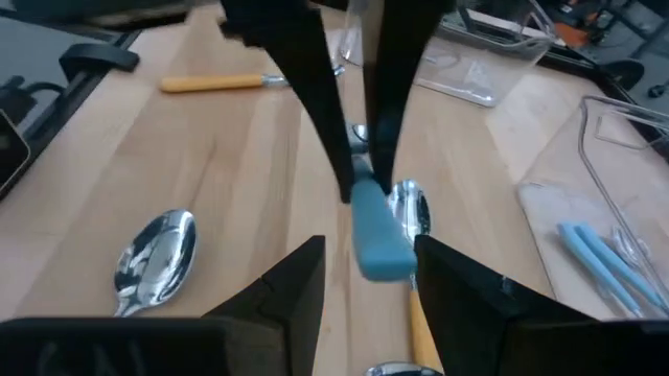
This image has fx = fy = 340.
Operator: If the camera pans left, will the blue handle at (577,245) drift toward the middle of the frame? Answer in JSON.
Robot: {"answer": "no"}
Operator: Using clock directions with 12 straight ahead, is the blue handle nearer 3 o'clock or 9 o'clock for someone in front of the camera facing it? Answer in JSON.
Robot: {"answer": "9 o'clock"}
